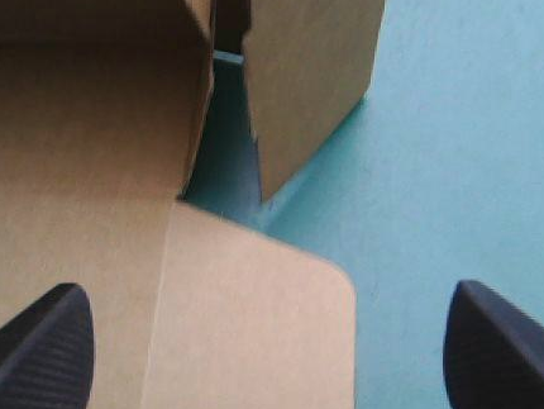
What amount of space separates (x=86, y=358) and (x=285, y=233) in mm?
211

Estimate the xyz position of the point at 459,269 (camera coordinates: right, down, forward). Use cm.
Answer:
(9.4, 3.2, 32.0)

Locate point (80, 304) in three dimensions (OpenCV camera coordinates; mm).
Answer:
(-35, 18, 115)

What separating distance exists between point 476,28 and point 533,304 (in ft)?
0.540

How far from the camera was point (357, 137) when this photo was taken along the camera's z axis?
347 millimetres

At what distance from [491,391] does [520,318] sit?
13mm

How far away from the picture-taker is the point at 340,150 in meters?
0.345

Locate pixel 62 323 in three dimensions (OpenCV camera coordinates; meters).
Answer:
(-0.035, 0.020, 0.106)

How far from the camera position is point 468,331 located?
0.365 ft

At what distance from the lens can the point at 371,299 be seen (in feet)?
1.032

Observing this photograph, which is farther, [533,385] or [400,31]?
[400,31]

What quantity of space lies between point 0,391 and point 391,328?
24.6cm

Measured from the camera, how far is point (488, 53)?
366 millimetres

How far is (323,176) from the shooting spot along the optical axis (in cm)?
33.9

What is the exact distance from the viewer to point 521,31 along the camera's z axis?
372 millimetres

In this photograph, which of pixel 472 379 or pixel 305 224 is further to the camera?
pixel 305 224

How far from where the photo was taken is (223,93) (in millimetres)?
357

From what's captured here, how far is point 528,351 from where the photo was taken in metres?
0.094

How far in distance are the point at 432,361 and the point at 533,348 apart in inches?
8.62

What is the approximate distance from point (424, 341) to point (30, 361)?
0.243 metres

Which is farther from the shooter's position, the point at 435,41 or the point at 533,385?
the point at 435,41
